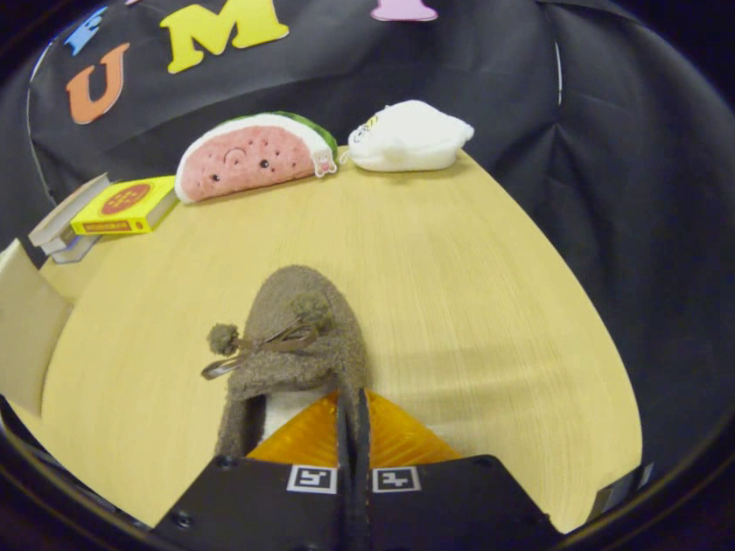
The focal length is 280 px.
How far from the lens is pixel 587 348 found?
17.0cm

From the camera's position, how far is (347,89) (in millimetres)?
561

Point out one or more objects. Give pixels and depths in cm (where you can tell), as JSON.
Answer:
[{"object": "watermelon-slice plush", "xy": [251, 156], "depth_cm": 39.1}, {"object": "yellow box", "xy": [127, 206]}, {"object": "beige panel", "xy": [15, 333]}, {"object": "wooden table", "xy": [461, 281], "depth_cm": 24.5}, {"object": "brown fuzzy shoe", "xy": [303, 333]}, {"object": "white plush", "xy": [409, 136], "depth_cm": 36.2}]

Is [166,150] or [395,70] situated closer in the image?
[395,70]

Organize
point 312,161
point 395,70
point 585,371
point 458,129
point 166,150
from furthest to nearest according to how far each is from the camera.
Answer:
point 166,150, point 395,70, point 312,161, point 458,129, point 585,371

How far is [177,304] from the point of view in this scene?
0.255 meters

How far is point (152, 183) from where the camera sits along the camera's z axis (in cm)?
46.6

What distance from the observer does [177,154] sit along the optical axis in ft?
2.031

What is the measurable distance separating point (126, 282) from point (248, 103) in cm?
58.7

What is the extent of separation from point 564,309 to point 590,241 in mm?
615

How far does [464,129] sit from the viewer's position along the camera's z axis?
14.19 inches

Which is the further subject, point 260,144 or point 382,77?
point 382,77

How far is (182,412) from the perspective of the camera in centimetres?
16.1

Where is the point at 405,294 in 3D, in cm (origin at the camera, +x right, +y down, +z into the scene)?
(3.3, 1.9, 24.1)

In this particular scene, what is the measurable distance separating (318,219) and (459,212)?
0.594 feet

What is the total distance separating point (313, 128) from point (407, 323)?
0.392 m

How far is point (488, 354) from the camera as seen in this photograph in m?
0.186

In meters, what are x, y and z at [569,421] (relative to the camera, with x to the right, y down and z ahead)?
(0.141, 0.118, 0.130)
